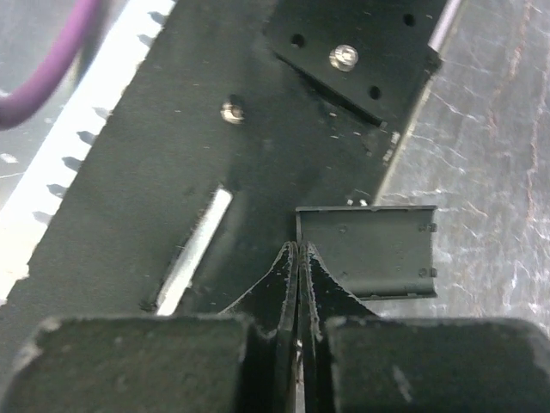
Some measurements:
Q: Range to pixel <173, 256>? Give it in mm.
A: 148
Q: Estimate the real-world distance between pixel <41, 198> and pixel <332, 147>. Give it in mm.
A: 115
Q: From the camera, how far is pixel <332, 147>? Give it in mm.
A: 166
Q: If I drew a straight line from pixel <337, 271> to pixel <514, 32>, how long would it be? Give it in mm.
A: 168
Q: Please compute the straight-line distance between pixel <345, 309> and pixel <173, 256>. Give it in mm.
A: 87
Q: depth of pixel <41, 198>
Give it in mm.
A: 138
Q: Let me know the depth of pixel <514, 32>. Give it in mm.
A: 195
Q: What distance is pixel <337, 271> from the camera at? Give it in mm.
A: 154
